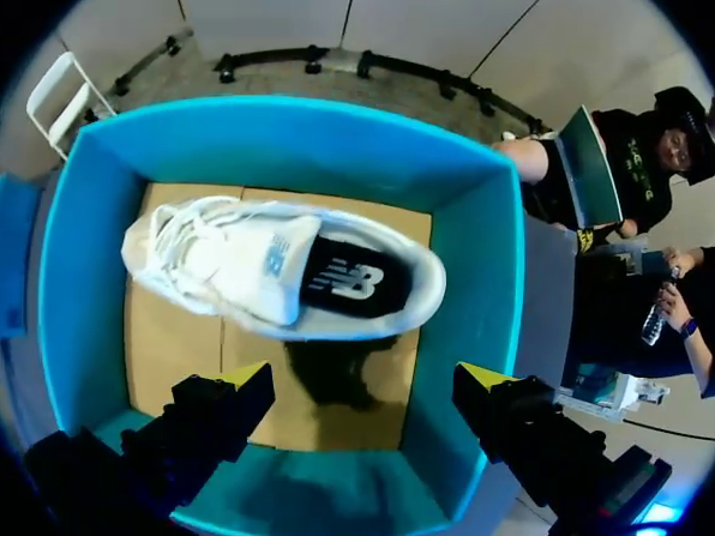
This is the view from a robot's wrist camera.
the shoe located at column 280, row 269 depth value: 12.9 centimetres
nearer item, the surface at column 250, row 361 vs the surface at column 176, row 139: the surface at column 176, row 139
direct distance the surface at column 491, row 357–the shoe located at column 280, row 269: 14.7 centimetres
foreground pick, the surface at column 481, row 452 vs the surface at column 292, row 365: the surface at column 481, row 452
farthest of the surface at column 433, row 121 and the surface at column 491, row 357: the surface at column 433, row 121
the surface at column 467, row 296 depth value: 19.2 centimetres
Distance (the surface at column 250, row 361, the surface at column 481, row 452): 22.5 centimetres
